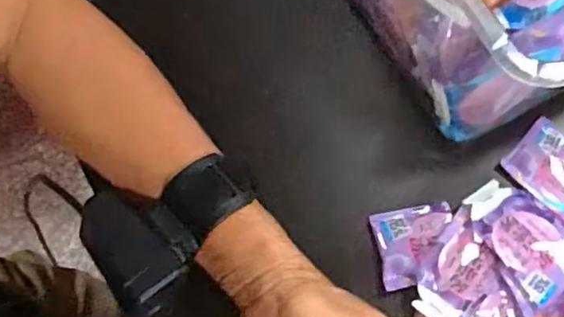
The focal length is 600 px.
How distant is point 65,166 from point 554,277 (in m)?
0.987

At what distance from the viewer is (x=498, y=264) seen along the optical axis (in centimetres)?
34.8

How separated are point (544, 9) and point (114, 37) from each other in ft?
0.773

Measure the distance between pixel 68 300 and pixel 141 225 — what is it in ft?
0.707

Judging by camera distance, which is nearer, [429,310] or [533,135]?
[429,310]

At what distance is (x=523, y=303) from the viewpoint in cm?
33.8

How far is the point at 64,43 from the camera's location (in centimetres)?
33.0

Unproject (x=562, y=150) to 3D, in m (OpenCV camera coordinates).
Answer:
(0.179, -0.005, 0.379)

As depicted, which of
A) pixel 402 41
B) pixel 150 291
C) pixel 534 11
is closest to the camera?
pixel 150 291

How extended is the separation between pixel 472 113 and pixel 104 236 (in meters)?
0.214

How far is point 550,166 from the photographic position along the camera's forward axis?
0.372 meters

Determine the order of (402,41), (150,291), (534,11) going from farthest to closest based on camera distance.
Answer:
(402,41) → (534,11) → (150,291)

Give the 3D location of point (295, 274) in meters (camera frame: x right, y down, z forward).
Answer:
(0.007, 0.059, 0.302)

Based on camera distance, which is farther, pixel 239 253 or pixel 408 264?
pixel 408 264

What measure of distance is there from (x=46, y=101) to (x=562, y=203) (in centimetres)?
30.7

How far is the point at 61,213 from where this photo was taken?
43.84 inches

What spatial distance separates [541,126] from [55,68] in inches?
11.58

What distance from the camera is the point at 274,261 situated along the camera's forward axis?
0.304 metres

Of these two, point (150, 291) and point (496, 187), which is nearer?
point (150, 291)

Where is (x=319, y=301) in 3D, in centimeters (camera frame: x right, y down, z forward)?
(1.8, 7.0, 29.0)

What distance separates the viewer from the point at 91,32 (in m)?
0.337

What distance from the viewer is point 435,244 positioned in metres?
0.353

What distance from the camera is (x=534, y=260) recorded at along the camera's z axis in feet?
1.117
